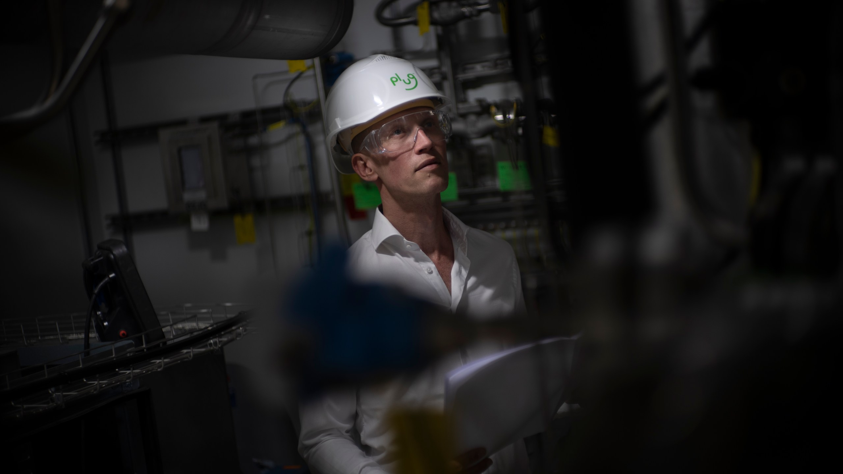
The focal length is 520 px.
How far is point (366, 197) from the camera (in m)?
2.07
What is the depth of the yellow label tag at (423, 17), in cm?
209.4
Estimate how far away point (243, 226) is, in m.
2.70
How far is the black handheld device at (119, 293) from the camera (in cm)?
129.1
